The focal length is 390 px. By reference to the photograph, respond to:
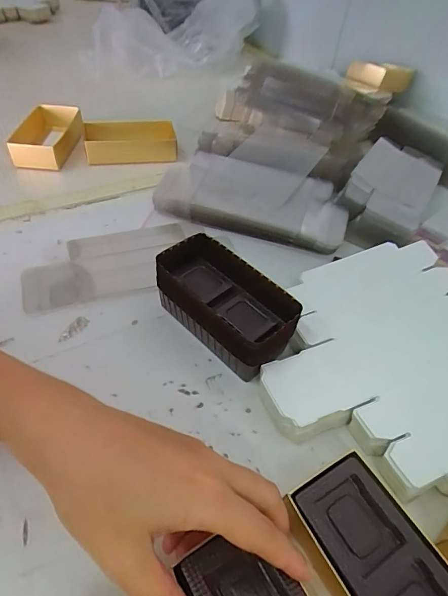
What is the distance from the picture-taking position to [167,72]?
69.2 centimetres

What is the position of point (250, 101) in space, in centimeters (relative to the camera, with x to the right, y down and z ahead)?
(3.8, -28.0, 55.8)

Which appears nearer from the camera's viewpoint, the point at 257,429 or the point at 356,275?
the point at 257,429

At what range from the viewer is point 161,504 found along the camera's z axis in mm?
175

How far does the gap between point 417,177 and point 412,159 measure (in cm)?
3.3

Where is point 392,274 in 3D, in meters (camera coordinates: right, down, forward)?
(0.149, -0.020, 0.348)

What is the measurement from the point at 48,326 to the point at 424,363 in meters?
0.307

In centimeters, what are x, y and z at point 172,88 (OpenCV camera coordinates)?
(-9.2, -37.3, 69.6)

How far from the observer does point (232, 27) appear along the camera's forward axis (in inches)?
29.17

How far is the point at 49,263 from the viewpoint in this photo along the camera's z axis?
1.252 ft

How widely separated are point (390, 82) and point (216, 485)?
574 millimetres

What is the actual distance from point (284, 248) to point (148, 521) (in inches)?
11.90

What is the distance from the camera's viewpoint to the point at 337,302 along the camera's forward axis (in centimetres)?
33.6

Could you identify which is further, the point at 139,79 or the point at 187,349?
the point at 139,79

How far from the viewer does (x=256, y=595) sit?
0.638 feet

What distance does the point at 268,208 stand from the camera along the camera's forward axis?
41.0 centimetres

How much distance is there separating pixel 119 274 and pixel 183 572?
253 mm

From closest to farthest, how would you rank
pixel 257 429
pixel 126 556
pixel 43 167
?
1. pixel 126 556
2. pixel 257 429
3. pixel 43 167

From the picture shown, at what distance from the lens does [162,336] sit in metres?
0.329

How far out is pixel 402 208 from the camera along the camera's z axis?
1.372ft

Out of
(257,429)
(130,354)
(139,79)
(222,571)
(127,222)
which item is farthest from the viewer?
(139,79)

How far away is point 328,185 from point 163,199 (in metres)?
0.182

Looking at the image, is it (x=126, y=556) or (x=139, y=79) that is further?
(x=139, y=79)
